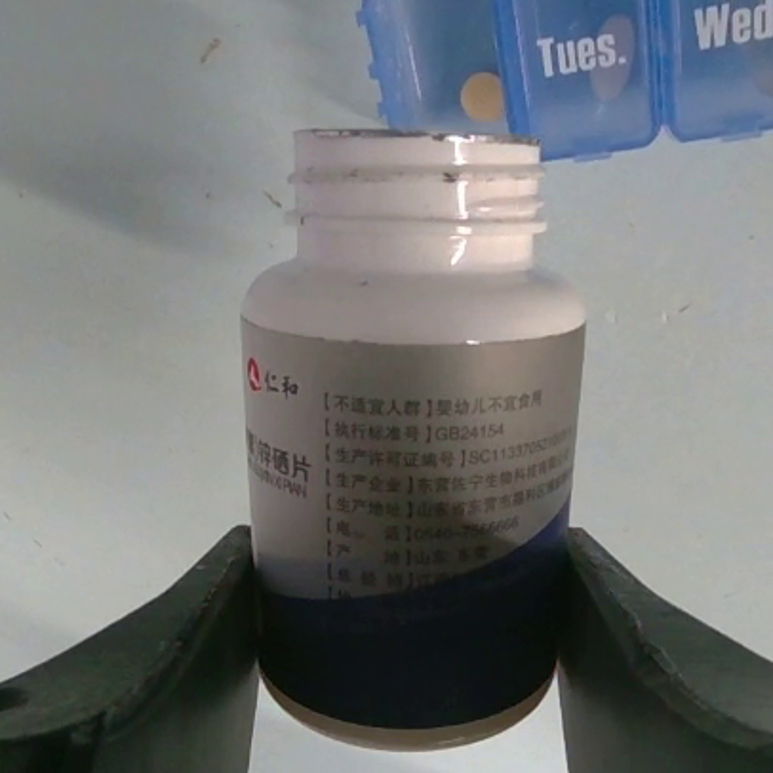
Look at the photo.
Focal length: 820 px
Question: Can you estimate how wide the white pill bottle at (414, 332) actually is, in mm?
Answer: 46 mm.

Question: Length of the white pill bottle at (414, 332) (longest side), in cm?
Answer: 8.4 cm.

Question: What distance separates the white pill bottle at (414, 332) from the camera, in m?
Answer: 0.100 m.

